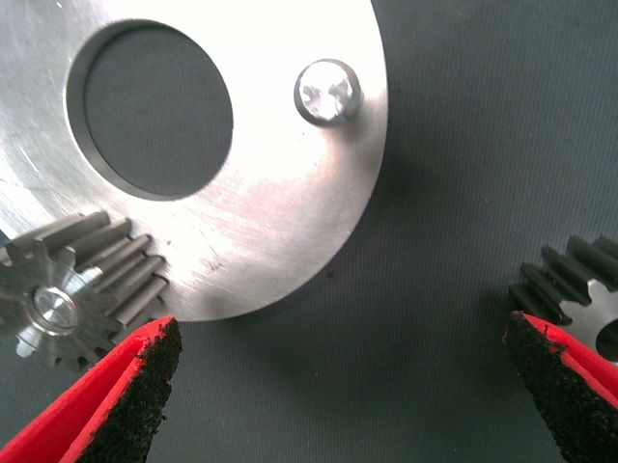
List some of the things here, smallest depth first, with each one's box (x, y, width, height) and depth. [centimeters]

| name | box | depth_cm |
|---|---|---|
| silver metal gear | [0, 212, 167, 157] | 9.6 |
| silver metal gear | [510, 236, 108, 130] | 9.7 |
| round metal plate | [0, 0, 387, 320] | 11.1 |

